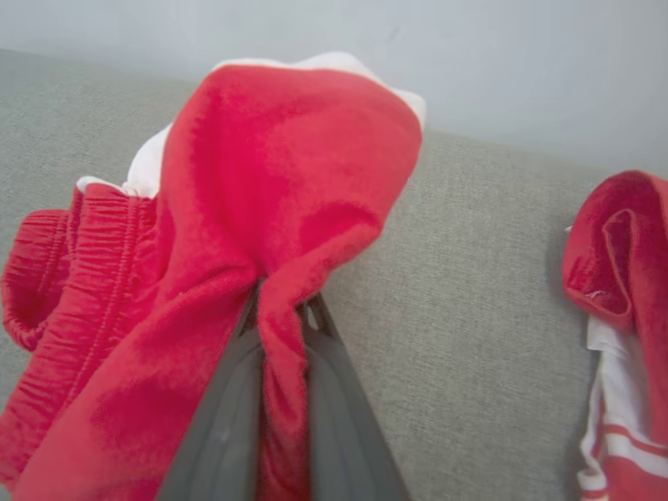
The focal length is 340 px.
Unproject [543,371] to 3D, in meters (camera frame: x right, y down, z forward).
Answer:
(0.091, 0.053, 0.157)

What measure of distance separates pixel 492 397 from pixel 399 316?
49mm

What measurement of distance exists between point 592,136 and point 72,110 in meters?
0.459

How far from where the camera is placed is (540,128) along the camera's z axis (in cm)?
37.0

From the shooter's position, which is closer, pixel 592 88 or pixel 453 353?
pixel 453 353

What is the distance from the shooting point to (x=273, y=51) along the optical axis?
35.4 cm

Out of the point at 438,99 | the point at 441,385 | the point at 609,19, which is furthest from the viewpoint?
the point at 438,99

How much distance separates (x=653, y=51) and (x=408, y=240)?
29.7cm

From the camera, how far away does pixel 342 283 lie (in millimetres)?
170

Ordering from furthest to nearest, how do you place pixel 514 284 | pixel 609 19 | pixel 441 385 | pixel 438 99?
pixel 438 99 → pixel 609 19 → pixel 514 284 → pixel 441 385

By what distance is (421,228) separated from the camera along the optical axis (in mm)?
193

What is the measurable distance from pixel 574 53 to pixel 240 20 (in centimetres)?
31.1

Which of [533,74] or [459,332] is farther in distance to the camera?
[533,74]

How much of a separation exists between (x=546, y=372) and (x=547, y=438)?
2.7 centimetres

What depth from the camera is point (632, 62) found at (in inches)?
12.01

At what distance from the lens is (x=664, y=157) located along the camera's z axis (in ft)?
1.196

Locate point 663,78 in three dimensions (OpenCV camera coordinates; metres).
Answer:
(0.286, -0.149, 0.309)

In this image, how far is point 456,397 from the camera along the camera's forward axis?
0.146 metres

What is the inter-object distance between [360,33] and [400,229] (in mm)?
238

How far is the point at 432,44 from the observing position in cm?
32.4

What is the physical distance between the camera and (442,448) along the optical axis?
0.135 m

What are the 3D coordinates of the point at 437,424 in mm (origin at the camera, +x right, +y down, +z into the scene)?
(40, 69, 139)

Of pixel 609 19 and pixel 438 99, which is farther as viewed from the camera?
pixel 438 99
